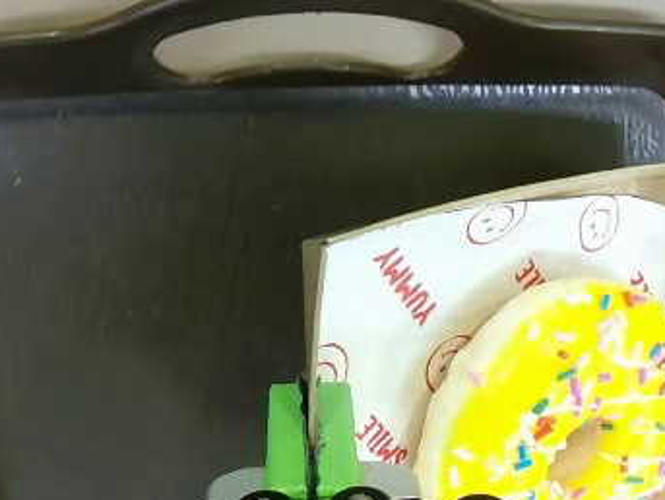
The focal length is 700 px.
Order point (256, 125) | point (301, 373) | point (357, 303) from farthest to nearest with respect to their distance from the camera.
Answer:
point (301, 373) > point (256, 125) > point (357, 303)

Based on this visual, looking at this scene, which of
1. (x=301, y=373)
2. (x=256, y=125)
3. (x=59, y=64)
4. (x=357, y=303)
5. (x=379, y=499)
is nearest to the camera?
(x=379, y=499)

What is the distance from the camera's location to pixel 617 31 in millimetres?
177

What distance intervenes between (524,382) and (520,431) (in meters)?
0.01

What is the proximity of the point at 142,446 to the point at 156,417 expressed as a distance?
0.01m

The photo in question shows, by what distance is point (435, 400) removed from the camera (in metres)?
0.17

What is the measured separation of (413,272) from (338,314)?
0.063 feet

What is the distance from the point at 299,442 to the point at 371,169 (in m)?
0.10

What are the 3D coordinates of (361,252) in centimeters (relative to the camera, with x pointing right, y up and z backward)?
(0.6, -0.1, -15.0)

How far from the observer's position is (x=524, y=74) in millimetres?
196

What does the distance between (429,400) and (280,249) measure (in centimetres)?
6.8

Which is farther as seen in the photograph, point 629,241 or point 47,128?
point 47,128

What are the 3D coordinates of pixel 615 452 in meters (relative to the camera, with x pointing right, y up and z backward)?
(0.080, -0.058, -0.182)

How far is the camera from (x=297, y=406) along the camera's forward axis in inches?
5.48

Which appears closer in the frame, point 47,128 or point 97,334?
point 47,128

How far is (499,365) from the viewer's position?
0.16 metres

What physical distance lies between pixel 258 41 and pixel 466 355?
101 millimetres

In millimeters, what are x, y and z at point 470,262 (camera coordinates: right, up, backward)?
(32, -3, -159)

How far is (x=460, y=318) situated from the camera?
0.539 feet

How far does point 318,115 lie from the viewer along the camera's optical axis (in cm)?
19.9

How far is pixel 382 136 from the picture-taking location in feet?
0.66

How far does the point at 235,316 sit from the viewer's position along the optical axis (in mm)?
216

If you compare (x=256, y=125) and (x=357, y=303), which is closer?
(x=357, y=303)
